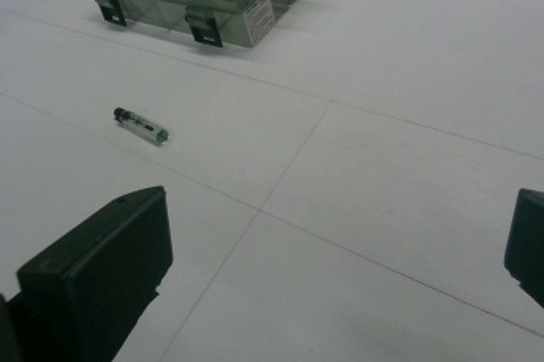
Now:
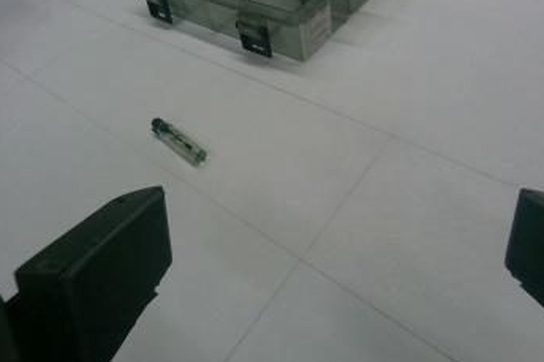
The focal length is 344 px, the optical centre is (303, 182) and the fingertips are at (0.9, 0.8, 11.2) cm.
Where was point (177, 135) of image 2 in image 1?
[138, 120]
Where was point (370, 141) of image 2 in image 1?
[314, 107]
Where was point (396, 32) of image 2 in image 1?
[332, 16]
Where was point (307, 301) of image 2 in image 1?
[267, 242]
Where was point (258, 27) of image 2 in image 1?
[206, 18]
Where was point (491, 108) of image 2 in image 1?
[417, 71]
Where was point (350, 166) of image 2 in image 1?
[297, 130]
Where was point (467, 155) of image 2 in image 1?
[399, 110]
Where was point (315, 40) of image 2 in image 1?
[260, 27]
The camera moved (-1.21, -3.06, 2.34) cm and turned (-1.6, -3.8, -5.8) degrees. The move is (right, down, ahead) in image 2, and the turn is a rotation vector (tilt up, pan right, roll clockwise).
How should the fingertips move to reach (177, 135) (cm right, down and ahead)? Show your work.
Same point in image 1: (138, 120)
Lens distortion: small
Without the rotation = (138, 120) rotated by (1.6, 3.8, 5.8) degrees = (172, 97)
Disparity in y = 97 - 135 = -38 px
Pixels from centre = 97 - 182 = -85 px
Depth = (focal length * move down - pixels from centre * move ahead) / disparity = (344 * (-3.06) - (-85) * 2.34) / (-38) = (-1052.64 - (-198.9)) / (-38) = -853.74 / (-38) = 22.5 cm
Right of the camera = (x - centre x) * depth / focal length = (177 - 303) * 22.5 / 344 = -8.2 cm
Down from the camera = (y - centre y) * depth / focal length = (135 - 182) * 22.5 / 344 = -3.1 cm
From the fingertips = (right, down, depth) - fingertips = (-8.2, -3.1, 22.5) - (0.9, 0.8, 11.2) = (-9.1, -3.9, 11.3) cm
Between the fingers? no
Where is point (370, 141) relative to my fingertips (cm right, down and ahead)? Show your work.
Same point in image 1: (314, 107)
Lens distortion: small
Without the rotation = (314, 107) rotated by (1.6, 3.8, 5.8) degrees = (345, 99)
Disparity in y = 99 - 141 = -42 px
Pixels from centre = 99 - 182 = -83 px
Depth = (focal length * move down - pixels from centre * move ahead) / disparity = (344 * (-3.06) - (-83) * 2.34) / (-42) = (-1052.64 - (-194.22)) / (-42) = -858.42 / (-42) = 20.4 cm
Right of the camera = (x - centre x) * depth / focal length = (370 - 303) * 20.4 / 344 = 4.0 cm
Down from the camera = (y - centre y) * depth / focal length = (141 - 182) * 20.4 / 344 = -2.4 cm
From the fingertips = (right, down, depth) - fingertips = (4.0, -2.4, 20.4) - (0.9, 0.8, 11.2) = (3.1, -3.2, 9.2) cm
Between the fingers? no
